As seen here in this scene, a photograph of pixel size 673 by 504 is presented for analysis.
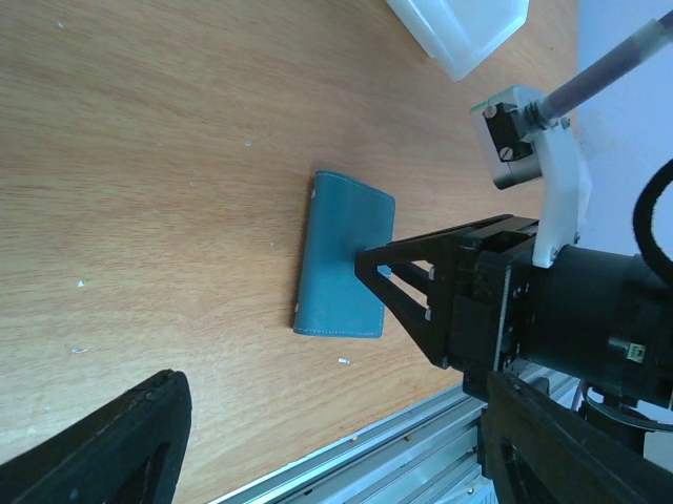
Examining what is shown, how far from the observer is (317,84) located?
27.4 cm

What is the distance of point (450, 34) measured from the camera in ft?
1.041

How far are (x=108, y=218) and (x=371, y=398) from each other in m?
0.229

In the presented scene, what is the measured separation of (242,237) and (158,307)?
0.195 feet

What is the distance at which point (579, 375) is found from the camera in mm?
165

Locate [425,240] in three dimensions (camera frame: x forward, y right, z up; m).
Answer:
(0.196, 0.044, 0.004)

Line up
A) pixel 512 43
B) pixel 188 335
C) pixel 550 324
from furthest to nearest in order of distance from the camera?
pixel 512 43 > pixel 188 335 > pixel 550 324

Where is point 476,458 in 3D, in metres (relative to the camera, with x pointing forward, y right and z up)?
(0.438, 0.154, -0.225)

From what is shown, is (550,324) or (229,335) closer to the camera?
(550,324)

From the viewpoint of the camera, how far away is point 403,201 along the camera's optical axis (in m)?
0.344

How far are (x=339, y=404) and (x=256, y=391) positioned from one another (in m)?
0.076

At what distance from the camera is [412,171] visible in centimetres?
35.3

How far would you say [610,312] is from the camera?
152mm

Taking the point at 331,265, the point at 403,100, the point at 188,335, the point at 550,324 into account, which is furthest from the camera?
the point at 403,100

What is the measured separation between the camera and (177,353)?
0.210 metres

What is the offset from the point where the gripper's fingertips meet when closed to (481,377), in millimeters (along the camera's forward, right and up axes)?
(71, 59, -18)

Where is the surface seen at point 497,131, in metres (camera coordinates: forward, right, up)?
(0.169, 0.068, 0.049)

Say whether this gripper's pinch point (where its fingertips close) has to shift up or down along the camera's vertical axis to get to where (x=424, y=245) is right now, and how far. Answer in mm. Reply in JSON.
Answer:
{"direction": "up", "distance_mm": 36}

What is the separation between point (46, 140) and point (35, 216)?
3.2 centimetres

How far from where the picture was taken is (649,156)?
2.130ft

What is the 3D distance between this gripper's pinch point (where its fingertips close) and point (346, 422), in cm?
22.5

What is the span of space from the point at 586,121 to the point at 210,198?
0.724m

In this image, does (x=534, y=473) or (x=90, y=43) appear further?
(x=90, y=43)

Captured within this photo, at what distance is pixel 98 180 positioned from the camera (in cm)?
18.3

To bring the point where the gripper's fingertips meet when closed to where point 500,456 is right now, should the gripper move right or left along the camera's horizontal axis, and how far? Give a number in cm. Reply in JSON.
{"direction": "right", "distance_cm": 3.6}

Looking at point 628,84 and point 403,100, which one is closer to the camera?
point 403,100

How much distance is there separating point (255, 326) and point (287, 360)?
0.035 metres
